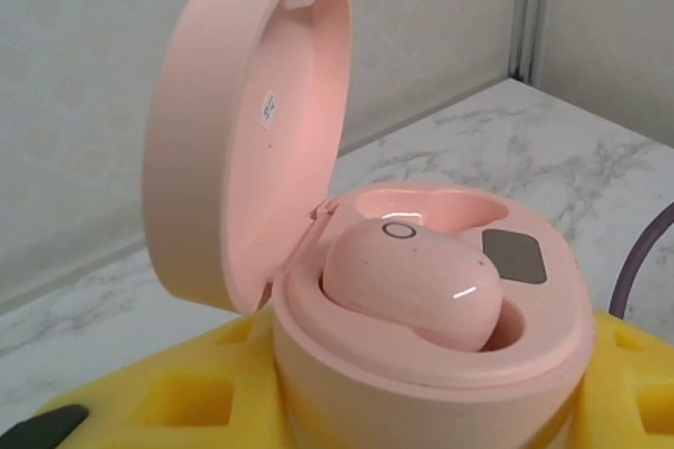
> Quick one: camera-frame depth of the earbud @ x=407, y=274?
6.8 centimeters.
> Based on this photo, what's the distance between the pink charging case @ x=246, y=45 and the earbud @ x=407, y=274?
3.0 centimeters.
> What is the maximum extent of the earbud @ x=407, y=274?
2.2 centimeters.
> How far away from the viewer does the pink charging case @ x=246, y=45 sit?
6.3 centimeters.
